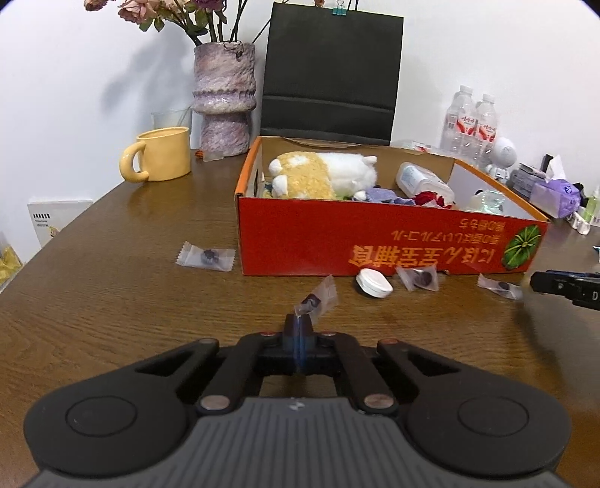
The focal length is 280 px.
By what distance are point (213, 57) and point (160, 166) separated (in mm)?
232

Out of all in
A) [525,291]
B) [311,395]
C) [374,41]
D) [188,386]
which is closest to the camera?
[188,386]

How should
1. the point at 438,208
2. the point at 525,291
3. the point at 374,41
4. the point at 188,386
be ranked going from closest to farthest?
the point at 188,386
the point at 438,208
the point at 525,291
the point at 374,41

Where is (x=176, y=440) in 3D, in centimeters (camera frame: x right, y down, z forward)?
(-2.5, 3.8, 4.3)

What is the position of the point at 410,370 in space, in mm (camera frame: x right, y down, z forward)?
(33, 34, 72)

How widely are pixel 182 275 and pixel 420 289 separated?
20.6 cm

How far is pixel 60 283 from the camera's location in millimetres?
197

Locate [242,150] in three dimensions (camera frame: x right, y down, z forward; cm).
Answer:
(-11.8, -21.2, 55.3)

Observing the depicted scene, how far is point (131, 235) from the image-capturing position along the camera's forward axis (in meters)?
0.273

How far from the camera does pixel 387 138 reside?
500 millimetres

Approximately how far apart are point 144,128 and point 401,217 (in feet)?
2.265

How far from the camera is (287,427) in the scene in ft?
0.168

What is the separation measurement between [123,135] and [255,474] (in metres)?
0.819

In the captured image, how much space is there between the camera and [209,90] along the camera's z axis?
44.8 cm

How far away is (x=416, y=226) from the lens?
20.8 cm

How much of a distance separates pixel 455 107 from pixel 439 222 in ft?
1.722

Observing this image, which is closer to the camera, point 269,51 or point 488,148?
point 269,51

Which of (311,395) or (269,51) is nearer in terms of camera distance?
(311,395)

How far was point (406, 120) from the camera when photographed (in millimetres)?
583

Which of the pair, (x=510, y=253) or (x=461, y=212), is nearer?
(x=461, y=212)

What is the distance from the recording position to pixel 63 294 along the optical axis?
18.6 cm

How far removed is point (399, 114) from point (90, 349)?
27.46 inches

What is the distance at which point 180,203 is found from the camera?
346 mm
